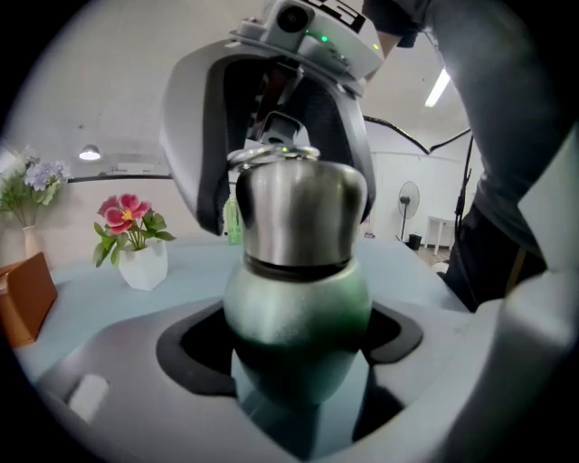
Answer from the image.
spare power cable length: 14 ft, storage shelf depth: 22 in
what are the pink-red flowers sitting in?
a white pot

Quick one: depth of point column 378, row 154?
243.1 cm

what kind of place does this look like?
it looks like an indoor workspace with pale walls and a light blue-grey tabletop.

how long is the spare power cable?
14 ft

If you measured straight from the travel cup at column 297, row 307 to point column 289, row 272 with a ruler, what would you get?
1.9 cm

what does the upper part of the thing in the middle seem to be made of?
it seems to be made of shiny, brushed metal.

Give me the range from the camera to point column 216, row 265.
26.8 cm

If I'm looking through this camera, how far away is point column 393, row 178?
232.5 cm

